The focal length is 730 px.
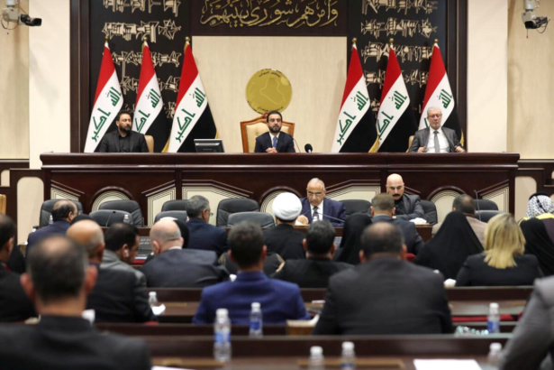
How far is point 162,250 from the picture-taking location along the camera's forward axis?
4406 mm

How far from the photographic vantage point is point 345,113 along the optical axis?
9914 millimetres

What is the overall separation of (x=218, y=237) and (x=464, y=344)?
3067 millimetres

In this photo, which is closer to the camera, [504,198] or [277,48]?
[504,198]

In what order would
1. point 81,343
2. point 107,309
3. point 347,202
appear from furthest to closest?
1. point 347,202
2. point 107,309
3. point 81,343

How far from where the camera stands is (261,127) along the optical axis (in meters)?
9.62

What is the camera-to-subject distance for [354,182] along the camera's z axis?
8.39 metres

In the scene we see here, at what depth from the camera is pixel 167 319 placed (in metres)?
3.54

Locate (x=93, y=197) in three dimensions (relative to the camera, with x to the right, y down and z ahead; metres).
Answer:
(-2.11, 0.14, 8.39)

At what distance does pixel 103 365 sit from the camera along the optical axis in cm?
179

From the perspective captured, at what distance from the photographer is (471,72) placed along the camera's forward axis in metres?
10.3

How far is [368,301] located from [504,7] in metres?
8.41

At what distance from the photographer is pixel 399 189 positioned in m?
7.52

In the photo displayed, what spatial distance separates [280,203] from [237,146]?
5.72m

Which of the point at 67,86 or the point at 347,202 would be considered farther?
the point at 67,86

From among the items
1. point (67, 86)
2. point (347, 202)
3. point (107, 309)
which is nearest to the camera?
point (107, 309)

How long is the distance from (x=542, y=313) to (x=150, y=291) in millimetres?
2328

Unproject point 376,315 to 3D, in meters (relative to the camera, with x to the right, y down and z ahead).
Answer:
(0.38, 0.50, 2.80)

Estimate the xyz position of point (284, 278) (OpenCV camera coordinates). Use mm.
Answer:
(39, 503, 3936)

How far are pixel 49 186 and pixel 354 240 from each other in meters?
4.57

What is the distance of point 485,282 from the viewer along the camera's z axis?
13.5 ft

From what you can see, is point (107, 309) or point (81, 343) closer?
point (81, 343)

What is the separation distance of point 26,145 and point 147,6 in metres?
2.71
